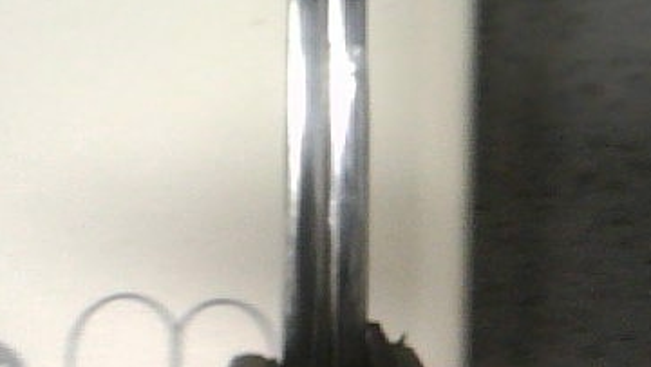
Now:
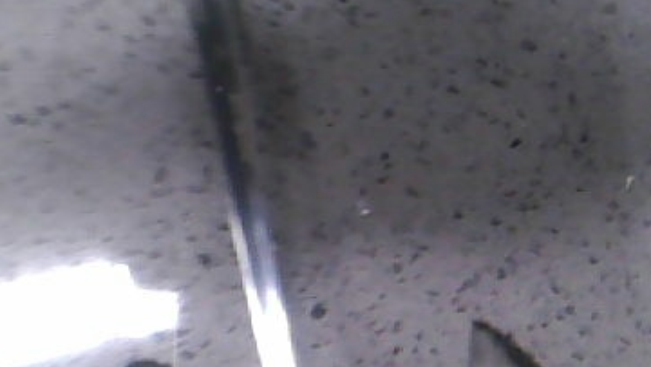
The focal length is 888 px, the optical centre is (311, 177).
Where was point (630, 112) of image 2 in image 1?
out of view
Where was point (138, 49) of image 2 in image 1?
out of view
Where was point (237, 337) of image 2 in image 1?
out of view
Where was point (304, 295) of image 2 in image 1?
out of view
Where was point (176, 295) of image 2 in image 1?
out of view
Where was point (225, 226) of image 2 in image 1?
out of view
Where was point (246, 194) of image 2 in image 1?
out of view
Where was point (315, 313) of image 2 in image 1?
out of view
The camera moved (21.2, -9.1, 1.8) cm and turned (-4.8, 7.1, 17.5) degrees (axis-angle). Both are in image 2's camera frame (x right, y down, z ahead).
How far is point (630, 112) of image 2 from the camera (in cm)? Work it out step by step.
In image 1: out of view, so can't triangulate
Estimated depth ≈ 19.2 cm
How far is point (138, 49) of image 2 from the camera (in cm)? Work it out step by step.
In image 1: out of view, so can't triangulate
Estimated depth ≈ 18.1 cm
